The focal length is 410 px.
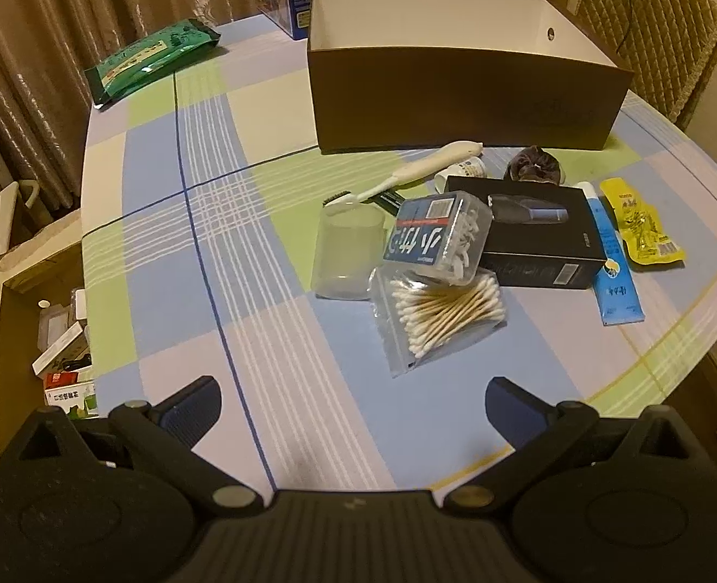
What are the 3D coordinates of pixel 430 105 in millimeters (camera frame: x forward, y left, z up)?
(361, -69, 178)

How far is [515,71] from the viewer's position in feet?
0.999

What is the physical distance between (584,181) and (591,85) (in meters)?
0.102

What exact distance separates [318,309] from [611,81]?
358mm

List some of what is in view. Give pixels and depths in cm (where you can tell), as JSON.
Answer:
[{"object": "white toothbrush", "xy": [411, 170], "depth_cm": 36.4}, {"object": "clear plastic cup", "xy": [347, 250]}, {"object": "small white bottle", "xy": [463, 168], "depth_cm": 36.4}, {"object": "dark scrunchie", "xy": [533, 166], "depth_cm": 35.3}]

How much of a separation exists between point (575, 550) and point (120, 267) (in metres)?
0.405

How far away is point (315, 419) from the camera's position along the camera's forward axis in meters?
0.273

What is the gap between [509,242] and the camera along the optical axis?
0.287 m

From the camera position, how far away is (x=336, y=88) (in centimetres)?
35.2

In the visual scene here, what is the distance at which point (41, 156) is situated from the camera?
108.2 cm

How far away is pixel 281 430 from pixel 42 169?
1481 mm

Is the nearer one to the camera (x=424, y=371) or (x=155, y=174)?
(x=424, y=371)

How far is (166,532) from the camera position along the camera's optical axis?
4.9 centimetres

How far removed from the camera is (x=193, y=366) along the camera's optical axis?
29.3 cm

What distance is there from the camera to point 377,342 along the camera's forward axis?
0.307 metres

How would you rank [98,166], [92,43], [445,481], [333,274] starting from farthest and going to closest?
[92,43] → [98,166] → [333,274] → [445,481]

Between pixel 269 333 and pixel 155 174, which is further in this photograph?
pixel 155 174

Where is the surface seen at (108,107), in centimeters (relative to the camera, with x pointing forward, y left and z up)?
(51.6, 40.1, 29.4)
